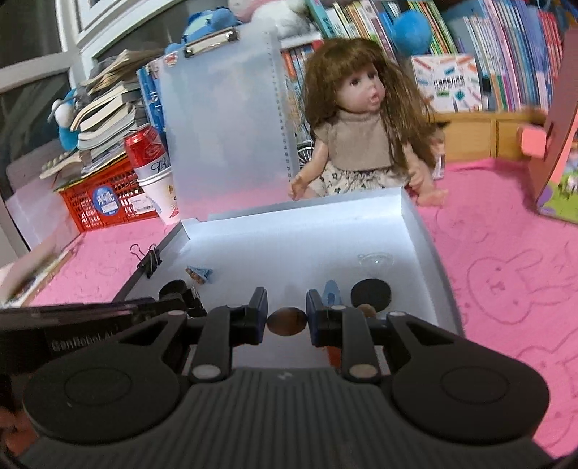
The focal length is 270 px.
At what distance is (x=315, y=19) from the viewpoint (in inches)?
13.58

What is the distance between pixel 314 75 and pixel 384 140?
120mm

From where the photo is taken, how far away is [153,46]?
22.33 inches

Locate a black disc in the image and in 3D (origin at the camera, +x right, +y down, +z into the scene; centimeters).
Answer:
(371, 292), at (6.7, 4.9, 20.1)

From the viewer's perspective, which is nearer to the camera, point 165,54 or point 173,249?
point 173,249

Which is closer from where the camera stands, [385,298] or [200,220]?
[385,298]

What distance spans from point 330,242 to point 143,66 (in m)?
0.47

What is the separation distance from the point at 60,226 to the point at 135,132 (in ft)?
1.44

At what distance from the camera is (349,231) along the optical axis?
28.8cm

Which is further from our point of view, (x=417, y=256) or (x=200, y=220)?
(x=200, y=220)

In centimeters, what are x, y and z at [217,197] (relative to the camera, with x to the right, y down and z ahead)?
(-10.8, -5.1, 41.4)

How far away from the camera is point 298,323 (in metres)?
0.13

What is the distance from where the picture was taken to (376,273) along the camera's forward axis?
22.5 cm

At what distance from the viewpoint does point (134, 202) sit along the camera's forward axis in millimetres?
511

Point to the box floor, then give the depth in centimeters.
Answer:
(289, 245), 29.2 centimeters

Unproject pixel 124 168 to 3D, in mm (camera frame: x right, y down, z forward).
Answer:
(-329, -126, 467)

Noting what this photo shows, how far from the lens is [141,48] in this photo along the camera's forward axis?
56.8 cm

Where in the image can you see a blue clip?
[331, 292]

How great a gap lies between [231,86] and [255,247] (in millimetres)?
255

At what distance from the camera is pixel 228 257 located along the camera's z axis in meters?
0.30
